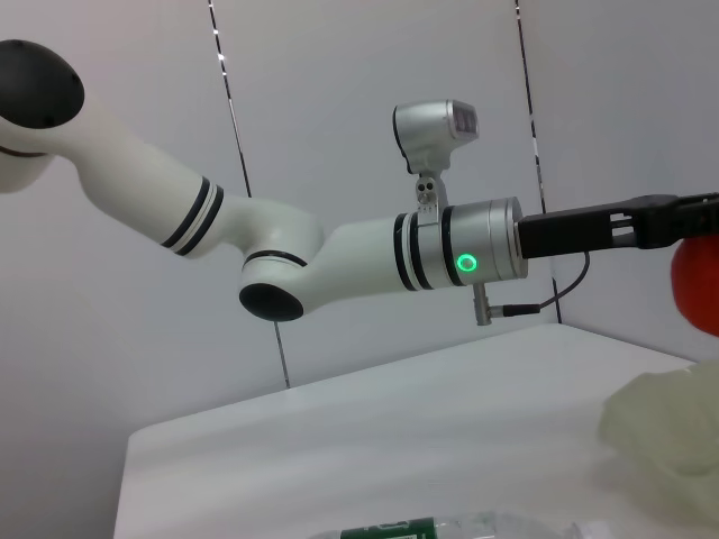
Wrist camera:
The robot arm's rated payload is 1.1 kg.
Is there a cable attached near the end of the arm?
Yes, a dark one.

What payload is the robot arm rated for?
The robot arm is rated for a payload of 1.1 kg.

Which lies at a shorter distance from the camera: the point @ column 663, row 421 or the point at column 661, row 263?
the point @ column 663, row 421

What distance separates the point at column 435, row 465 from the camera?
585 mm

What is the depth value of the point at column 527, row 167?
928 mm

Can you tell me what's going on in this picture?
A white robot arm with dark bands reaches over a white table toward a red object at the right, with a pale item below it and a clear object with a green patch at the bottom edge.

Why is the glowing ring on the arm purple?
It's green, not purple.

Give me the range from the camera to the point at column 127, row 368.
823 mm

